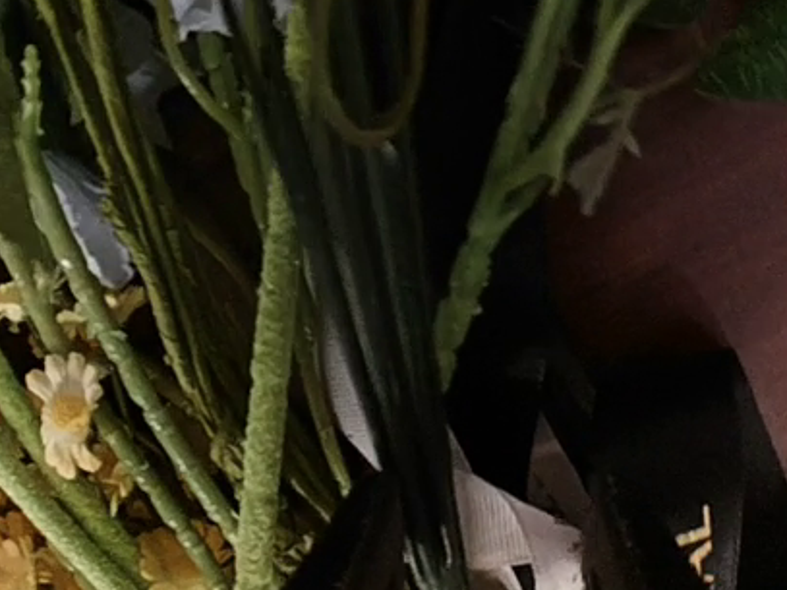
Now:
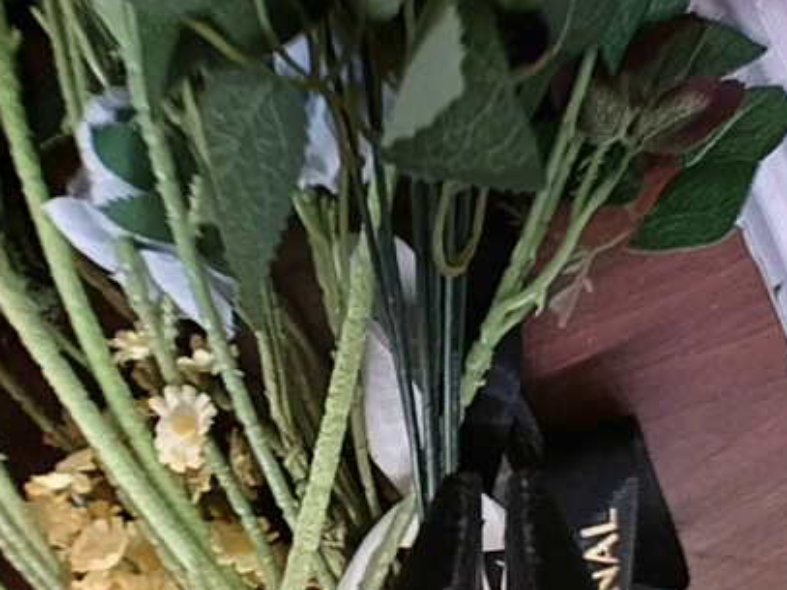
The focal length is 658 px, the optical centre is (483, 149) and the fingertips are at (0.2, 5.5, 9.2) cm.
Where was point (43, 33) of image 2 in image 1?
out of view
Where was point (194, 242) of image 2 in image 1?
[34, 145]
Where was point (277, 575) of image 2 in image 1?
out of view
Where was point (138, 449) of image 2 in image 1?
[29, 448]
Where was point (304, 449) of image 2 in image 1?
[237, 434]
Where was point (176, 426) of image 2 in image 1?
[58, 414]
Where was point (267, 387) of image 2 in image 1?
[168, 351]
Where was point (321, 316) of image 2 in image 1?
[254, 234]
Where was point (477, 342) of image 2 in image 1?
[464, 246]
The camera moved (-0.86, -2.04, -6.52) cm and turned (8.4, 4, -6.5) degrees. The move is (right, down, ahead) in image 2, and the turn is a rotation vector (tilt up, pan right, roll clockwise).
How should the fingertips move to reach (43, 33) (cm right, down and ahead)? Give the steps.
Same point in image 1: out of view, so can't triangulate
Depth ≈ 17.0 cm
Right of the camera ≈ -13.6 cm
Down from the camera ≈ -3.6 cm
From the fingertips = (right, down, depth) - fingertips = (-13.6, -3.6, 17.0) - (0.2, 5.5, 9.2) = (-13.8, -9.1, 7.8) cm
Would closing now pinch that exact spot? no
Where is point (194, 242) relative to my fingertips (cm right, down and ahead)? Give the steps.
Same point in image 1: (34, 145)
Lens distortion: too large to triangulate
Depth ≈ 15.2 cm
Right of the camera ≈ -7.2 cm
Down from the camera ≈ 2.3 cm
From the fingertips = (right, down, depth) - fingertips = (-7.2, 2.3, 15.2) - (0.2, 5.5, 9.2) = (-7.4, -3.2, 6.0) cm
Would closing now pinch that exact spot? no
